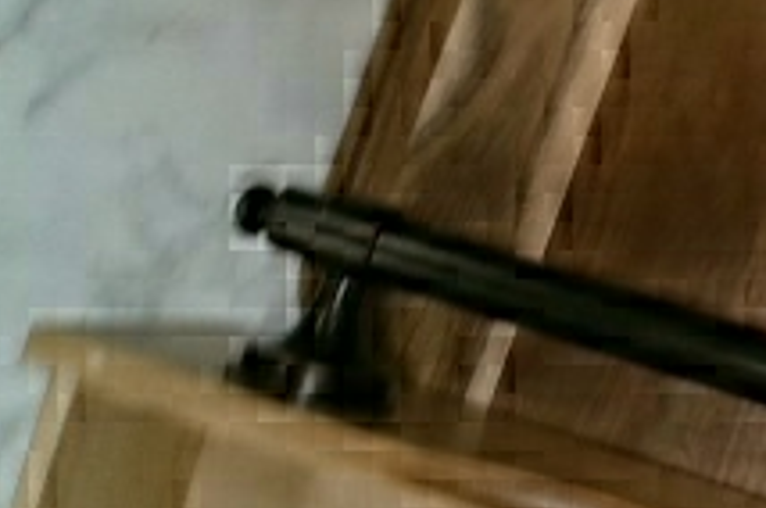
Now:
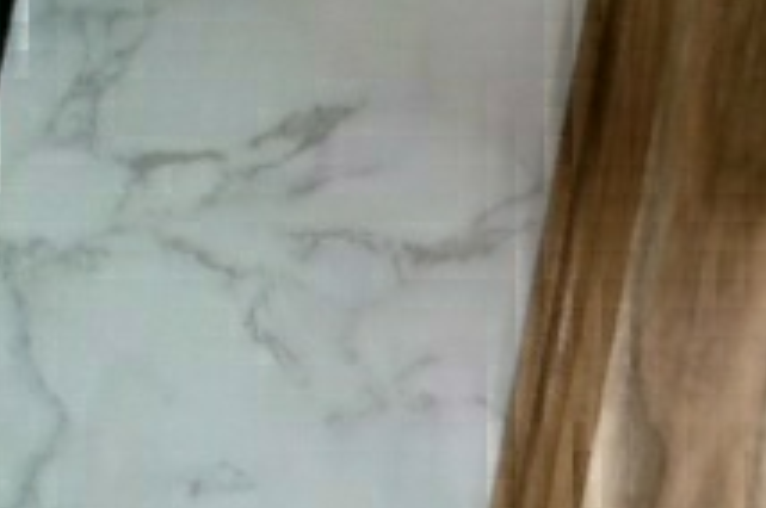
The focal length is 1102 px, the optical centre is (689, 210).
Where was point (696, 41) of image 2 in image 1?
out of view
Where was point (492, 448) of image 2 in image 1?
[380, 28]
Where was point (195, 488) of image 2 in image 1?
[153, 33]
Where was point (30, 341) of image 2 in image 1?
out of view
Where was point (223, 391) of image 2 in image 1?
out of view
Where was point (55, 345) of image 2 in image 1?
out of view
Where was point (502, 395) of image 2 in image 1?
out of view
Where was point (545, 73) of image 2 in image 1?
out of view
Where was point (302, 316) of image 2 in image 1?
out of view
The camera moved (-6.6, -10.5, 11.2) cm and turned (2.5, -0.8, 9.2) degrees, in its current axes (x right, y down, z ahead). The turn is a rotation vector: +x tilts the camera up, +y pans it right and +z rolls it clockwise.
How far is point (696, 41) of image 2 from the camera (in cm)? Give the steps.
In image 1: out of view, so can't triangulate
Estimated depth: about 31.8 cm
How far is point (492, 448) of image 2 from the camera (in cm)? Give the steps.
In image 1: (380, 28)
Lens distortion: small
Corrected for the turn = (380, 28) rotated by (-2.5, 0.8, -9.2) degrees = (377, 127)
Disparity in y = 127 - 448 = -321 px
Pixels from centre = 127 - 210 = -83 px
Depth = (focal length * move down - pixels from centre * move ahead) / disparity = (1102 * (-10.5) - (-83) * 11.2) / (-321) = (-11571 - (-929.6)) / (-321) = -10641.4 / (-321) = 33.2 cm
